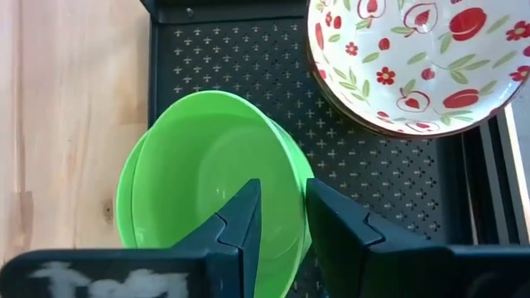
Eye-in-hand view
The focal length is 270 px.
[request] Estimate the straight-line distance from the gripper tips to the black tray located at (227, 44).
(A) 9.6 inches (B) 6.1 inches (C) 15.2 inches (D) 24.0 inches
[reply] B
[request] gripper pushed 1.6 inches where it points... still short of the bright green round mini bowl located at (214, 145)?
(A) Yes (B) No
[reply] A
[request] left or right to line up w/ the bright green round mini bowl located at (214, 145)?
(A) left (B) right
[reply] A
